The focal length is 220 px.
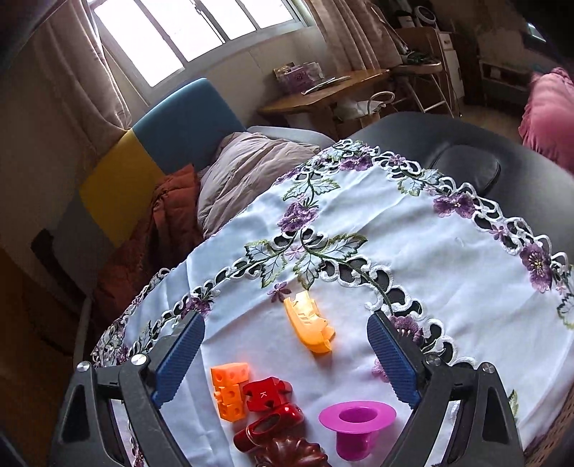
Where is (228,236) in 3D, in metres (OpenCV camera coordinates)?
(-0.103, -0.026, 0.389)

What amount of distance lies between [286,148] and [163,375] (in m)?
0.538

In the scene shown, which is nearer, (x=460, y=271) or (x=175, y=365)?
(x=175, y=365)

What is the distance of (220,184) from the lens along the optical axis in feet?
1.796

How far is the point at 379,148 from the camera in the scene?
0.353m

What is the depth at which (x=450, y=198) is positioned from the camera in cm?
22.4

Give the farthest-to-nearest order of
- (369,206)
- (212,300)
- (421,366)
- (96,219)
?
1. (96,219)
2. (212,300)
3. (369,206)
4. (421,366)

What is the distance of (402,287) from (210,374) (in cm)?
24.1

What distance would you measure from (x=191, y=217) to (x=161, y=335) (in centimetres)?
36.8

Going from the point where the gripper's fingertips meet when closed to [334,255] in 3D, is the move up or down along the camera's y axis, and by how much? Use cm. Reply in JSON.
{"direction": "up", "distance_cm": 3.2}

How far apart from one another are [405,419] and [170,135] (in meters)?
1.008

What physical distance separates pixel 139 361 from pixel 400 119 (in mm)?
584

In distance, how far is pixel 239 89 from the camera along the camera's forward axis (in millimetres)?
947

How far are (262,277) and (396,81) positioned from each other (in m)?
1.640

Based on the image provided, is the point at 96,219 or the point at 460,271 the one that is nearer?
the point at 460,271

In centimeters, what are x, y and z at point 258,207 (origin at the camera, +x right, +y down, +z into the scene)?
(-4.9, -8.1, 39.7)

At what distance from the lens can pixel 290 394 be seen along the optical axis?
0.595ft

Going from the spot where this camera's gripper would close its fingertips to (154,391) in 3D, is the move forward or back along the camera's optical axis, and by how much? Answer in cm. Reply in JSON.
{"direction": "back", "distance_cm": 7.2}

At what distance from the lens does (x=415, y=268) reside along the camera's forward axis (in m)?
0.200

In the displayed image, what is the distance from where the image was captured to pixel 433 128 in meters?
0.329

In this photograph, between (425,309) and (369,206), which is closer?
(425,309)

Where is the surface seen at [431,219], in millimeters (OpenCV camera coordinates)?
(175, -38, 222)

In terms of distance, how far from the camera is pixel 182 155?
2.473ft

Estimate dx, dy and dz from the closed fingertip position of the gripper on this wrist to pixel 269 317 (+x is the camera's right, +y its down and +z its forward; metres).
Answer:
(-0.020, 0.040, 0.121)

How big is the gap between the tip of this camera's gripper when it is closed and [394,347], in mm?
67

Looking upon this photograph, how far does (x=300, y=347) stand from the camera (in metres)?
0.210

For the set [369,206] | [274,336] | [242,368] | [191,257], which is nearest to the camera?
[242,368]
